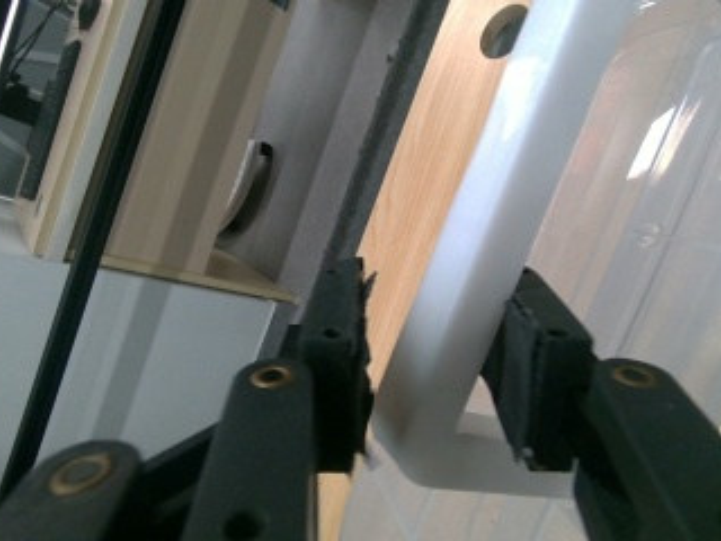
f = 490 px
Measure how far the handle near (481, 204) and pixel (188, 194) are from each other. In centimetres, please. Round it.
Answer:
135
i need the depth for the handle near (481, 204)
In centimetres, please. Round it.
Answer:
9
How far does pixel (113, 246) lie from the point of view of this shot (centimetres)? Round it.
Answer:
126
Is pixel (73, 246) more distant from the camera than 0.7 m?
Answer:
yep
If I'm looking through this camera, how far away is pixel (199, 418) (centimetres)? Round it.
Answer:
151
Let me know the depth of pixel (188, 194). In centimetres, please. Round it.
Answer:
134
